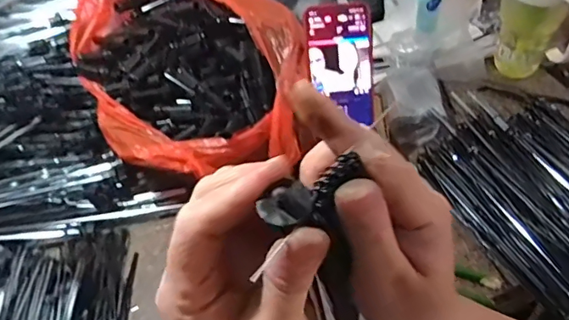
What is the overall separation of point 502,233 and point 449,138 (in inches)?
5.95

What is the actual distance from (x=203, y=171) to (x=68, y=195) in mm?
188

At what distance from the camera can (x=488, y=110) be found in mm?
654

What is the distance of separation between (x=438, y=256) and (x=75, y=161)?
0.53 metres

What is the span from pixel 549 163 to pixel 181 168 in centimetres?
44.2

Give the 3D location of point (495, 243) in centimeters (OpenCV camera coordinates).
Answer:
(25.0, 9.8, 55.9)

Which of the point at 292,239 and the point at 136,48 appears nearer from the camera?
the point at 292,239

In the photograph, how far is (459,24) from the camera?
30.47 inches

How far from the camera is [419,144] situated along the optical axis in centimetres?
69.1

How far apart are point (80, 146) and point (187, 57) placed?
0.574 ft

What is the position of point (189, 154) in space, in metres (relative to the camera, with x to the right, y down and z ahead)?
(-0.107, -0.005, 0.587)

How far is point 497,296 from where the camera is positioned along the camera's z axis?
0.53m

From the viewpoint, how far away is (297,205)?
0.18 m

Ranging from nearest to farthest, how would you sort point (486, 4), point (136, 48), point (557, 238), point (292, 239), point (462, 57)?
1. point (292, 239)
2. point (557, 238)
3. point (136, 48)
4. point (462, 57)
5. point (486, 4)

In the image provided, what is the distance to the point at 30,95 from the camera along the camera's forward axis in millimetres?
642

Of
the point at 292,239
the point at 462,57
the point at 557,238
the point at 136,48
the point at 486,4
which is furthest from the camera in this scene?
the point at 486,4

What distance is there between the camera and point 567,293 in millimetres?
501

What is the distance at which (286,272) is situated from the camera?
18.2cm

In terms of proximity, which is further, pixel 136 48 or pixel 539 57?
pixel 539 57

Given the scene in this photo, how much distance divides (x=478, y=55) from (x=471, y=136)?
0.20m

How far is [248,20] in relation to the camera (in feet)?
1.97

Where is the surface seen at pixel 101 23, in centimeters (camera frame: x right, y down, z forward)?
(-22.5, -16.9, 66.0)
